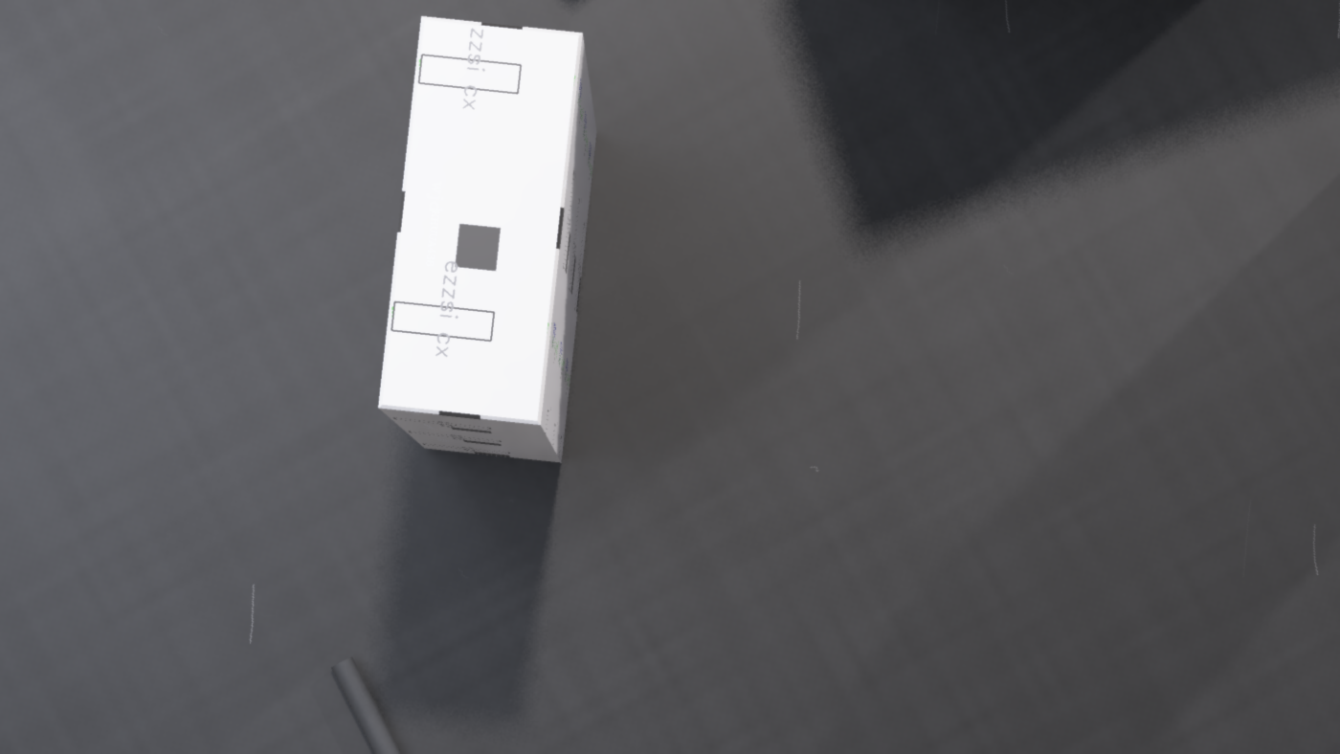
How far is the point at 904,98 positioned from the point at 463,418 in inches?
8.46

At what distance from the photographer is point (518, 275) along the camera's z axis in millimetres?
900

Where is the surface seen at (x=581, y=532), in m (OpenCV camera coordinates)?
(-0.023, 0.040, 1.065)

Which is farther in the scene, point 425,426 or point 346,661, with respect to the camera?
point 346,661

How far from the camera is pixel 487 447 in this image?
1.025 m

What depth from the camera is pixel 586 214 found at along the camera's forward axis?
1058 millimetres

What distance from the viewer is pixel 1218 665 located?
1063mm

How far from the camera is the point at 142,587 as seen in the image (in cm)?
106.4

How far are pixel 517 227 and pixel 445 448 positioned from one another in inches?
6.45

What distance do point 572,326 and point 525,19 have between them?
8.7 centimetres

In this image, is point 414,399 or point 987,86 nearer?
point 414,399

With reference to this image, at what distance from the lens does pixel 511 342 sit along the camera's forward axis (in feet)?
2.948

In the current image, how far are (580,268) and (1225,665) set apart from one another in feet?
0.640

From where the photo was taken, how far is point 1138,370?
1.068m

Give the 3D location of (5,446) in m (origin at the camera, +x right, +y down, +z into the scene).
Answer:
(-0.172, 0.018, 1.067)

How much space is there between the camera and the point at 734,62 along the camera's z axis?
1074 mm

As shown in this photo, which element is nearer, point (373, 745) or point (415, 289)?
point (415, 289)
